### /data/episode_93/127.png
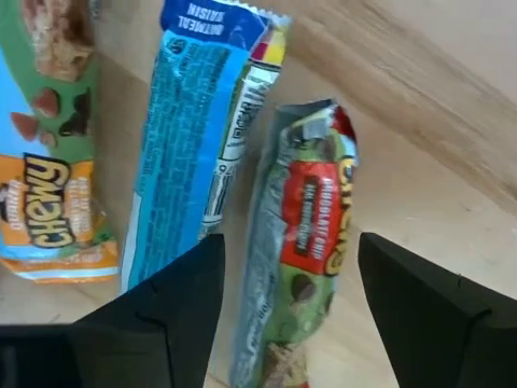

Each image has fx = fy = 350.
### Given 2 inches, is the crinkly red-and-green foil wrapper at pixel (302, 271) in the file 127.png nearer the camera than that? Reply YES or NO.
NO.

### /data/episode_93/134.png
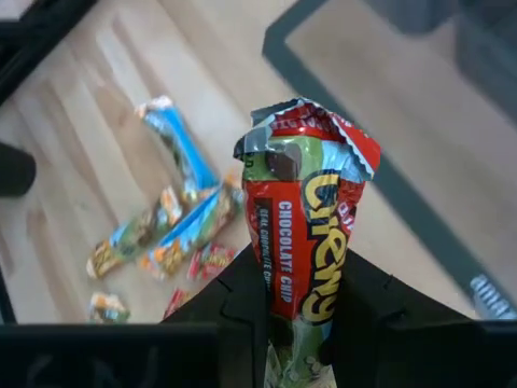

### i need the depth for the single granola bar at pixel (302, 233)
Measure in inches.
2.8 inches.

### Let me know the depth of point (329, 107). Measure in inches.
12.6 inches.

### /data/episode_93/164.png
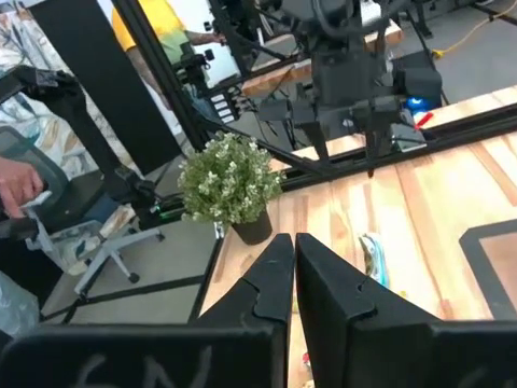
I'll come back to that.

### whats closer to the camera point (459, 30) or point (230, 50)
Point (230, 50).

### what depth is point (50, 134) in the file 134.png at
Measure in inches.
18.4 inches.

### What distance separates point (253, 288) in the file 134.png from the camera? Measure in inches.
2.8 inches.

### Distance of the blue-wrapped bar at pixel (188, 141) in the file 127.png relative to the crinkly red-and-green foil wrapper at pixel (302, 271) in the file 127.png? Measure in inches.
1.8 inches.

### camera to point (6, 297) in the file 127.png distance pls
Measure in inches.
5.9 inches.

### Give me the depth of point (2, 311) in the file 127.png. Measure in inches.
6.1 inches.

